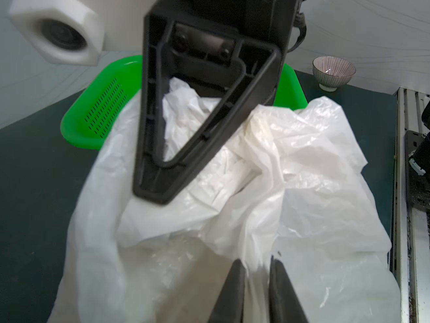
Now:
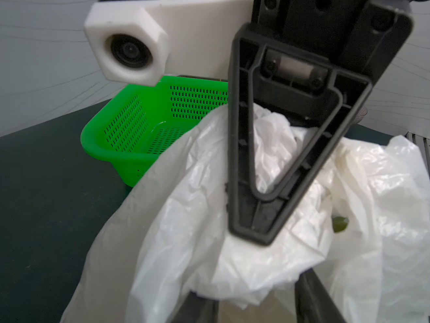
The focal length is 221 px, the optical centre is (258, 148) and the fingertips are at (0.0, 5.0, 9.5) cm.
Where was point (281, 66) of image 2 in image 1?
[195, 39]
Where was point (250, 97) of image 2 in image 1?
[158, 74]
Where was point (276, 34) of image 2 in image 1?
[188, 7]
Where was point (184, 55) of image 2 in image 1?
[120, 32]
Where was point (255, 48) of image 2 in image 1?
[164, 23]
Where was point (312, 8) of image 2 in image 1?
out of view
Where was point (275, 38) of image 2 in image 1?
[185, 11]
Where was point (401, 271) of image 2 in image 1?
[326, 216]
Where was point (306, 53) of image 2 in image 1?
[213, 24]
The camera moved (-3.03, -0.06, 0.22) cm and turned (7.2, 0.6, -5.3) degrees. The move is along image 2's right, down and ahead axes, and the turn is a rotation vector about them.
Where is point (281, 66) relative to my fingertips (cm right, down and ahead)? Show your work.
Same point in image 1: (195, 39)
Lens distortion: small
Without the rotation = (195, 39) rotated by (-7.2, -0.6, 5.3) degrees = (204, 66)
Parallax in x = 204 - 281 = -77 px
Pixels from centre = 204 - 258 = -54 px
Depth = (focal length · move right - pixels from centre · move ahead) / parallax = (221 · (-3.03) - (-54) · 0.22) / (-77) = (-669.63 - (-11.88)) / (-77) = -657.75 / (-77) = 8.5 cm
Right of the camera ≈ 0.9 cm
Down from the camera ≈ -3.0 cm
Offset = (right, down, depth) - fingertips = (0.9, -3.0, 8.5) - (0.0, 5.0, 9.5) = (0.9, -8.0, -1.0) cm
Between the fingers? no
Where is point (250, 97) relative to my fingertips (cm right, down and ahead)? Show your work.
Same point in image 1: (158, 74)
Lens distortion: small
Without the rotation = (158, 74) rotated by (-7.2, -0.6, 5.3) degrees = (165, 95)
Parallax in x = 165 - 250 = -85 px
Pixels from centre = 165 - 258 = -93 px
Depth = (focal length · move right - pixels from centre · move ahead) / parallax = (221 · (-3.03) - (-93) · 0.22) / (-85) = (-669.63 - (-20.46)) / (-85) = -649.17 / (-85) = 7.6 cm
Right of the camera ≈ -0.3 cm
Down from the camera ≈ -1.6 cm
Offset = (right, down, depth) - fingertips = (-0.3, -1.6, 7.6) - (0.0, 5.0, 9.5) = (-0.3, -6.6, -1.9) cm
Between the fingers? no
